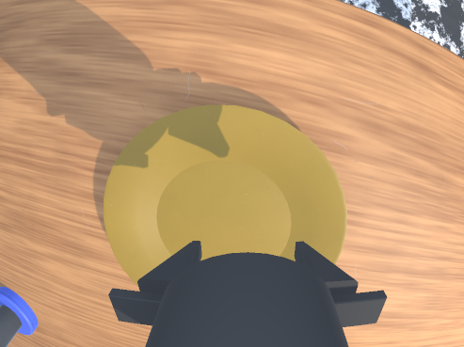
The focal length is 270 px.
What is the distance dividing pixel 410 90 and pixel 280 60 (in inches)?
4.38

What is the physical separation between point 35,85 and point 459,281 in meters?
0.525

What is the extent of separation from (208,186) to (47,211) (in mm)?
182

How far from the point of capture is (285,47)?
0.188 metres

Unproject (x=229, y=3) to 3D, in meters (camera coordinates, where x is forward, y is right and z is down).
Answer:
(0.180, -0.003, -0.128)

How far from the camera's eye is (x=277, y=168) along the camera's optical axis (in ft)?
0.684

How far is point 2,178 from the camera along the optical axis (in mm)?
239

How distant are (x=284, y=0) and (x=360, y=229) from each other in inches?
8.05

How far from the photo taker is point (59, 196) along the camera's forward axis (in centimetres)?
23.9

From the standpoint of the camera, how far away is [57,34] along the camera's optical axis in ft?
0.627

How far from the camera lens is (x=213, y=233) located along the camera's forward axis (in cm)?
23.4

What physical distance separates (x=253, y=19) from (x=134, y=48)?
9.4cm

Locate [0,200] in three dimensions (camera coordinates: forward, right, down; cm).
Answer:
(24.8, -28.0, 2.7)

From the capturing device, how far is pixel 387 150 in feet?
0.672

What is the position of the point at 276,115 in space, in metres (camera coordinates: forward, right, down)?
(0.204, 0.033, -0.045)

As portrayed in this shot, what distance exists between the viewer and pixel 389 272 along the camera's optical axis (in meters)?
0.242

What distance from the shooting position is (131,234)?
0.753ft
